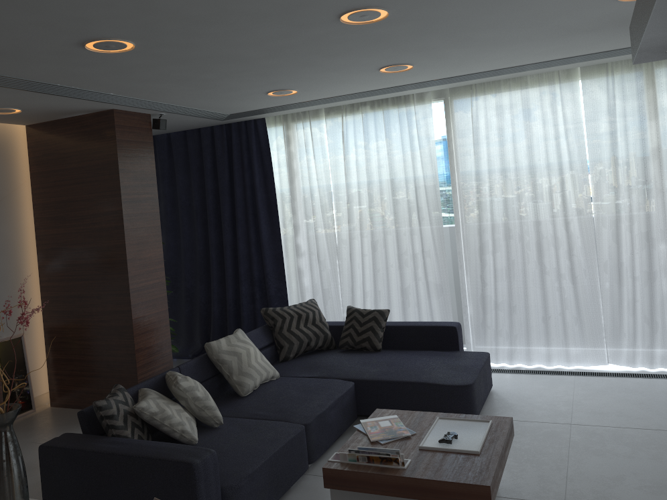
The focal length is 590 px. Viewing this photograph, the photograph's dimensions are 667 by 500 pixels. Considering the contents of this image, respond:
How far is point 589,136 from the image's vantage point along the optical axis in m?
4.94

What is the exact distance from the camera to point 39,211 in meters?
5.30

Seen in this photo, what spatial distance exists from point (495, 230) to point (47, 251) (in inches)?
158

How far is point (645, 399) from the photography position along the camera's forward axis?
14.4 feet

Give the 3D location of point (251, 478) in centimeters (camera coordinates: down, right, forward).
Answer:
(114, -42, 309)

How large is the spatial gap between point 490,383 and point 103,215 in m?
3.45

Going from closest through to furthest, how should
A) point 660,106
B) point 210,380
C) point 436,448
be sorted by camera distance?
point 436,448 < point 210,380 < point 660,106

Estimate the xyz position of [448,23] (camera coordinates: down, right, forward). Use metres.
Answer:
(-1.26, 0.64, 3.20)

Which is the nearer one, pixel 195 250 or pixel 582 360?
pixel 582 360

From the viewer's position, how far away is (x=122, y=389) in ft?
11.4

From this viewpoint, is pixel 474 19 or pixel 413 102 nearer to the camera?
pixel 474 19

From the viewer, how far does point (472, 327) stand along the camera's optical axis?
553 centimetres

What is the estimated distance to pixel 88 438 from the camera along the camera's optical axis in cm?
318

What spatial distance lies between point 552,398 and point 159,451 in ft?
9.73

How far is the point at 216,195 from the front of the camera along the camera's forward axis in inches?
256

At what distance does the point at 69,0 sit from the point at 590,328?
4618 mm

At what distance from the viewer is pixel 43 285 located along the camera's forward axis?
5.36 m

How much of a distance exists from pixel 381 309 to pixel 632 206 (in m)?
2.25

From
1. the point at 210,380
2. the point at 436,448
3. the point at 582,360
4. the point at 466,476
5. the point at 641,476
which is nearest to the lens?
the point at 466,476

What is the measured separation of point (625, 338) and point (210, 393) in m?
3.40

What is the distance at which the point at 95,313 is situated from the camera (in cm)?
514

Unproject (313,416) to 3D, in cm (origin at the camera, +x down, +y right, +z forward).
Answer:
(104, -13, 381)
